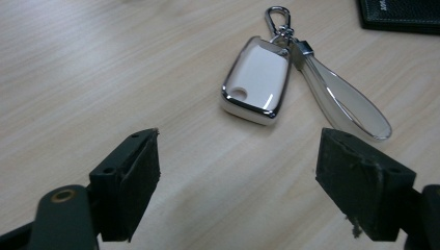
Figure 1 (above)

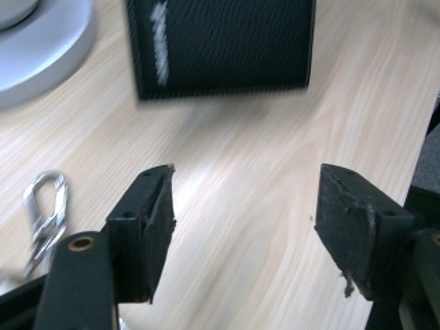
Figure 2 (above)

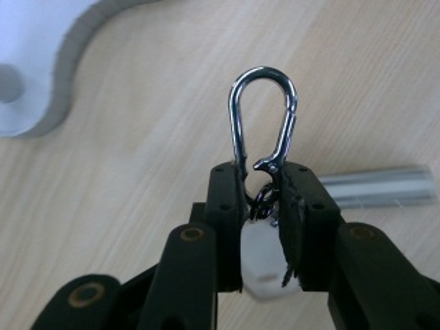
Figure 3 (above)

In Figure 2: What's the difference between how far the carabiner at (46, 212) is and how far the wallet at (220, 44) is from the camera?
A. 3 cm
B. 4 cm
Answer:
A. 3 cm
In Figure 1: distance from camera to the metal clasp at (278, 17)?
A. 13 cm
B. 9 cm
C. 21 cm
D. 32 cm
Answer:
C. 21 cm
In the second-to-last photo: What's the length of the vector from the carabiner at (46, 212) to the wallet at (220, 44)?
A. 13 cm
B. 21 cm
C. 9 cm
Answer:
A. 13 cm
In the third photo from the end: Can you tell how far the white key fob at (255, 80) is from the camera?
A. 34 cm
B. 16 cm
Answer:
B. 16 cm
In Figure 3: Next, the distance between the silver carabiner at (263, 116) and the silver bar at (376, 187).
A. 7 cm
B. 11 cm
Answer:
A. 7 cm
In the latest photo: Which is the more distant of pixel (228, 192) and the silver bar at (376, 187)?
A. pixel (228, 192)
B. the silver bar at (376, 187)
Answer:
B. the silver bar at (376, 187)
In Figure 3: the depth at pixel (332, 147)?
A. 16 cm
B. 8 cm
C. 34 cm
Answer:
A. 16 cm
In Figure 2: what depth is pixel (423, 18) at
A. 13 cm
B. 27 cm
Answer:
B. 27 cm
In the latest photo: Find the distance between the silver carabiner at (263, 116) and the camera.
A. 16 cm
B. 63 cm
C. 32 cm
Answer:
A. 16 cm
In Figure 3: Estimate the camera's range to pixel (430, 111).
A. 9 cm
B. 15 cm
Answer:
B. 15 cm
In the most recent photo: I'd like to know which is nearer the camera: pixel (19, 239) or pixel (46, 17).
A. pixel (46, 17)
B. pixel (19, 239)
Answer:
A. pixel (46, 17)
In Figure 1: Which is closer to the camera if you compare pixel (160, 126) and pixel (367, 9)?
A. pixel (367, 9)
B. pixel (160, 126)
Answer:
B. pixel (160, 126)
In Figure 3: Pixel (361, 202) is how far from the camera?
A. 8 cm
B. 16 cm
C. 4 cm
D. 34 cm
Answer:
B. 16 cm
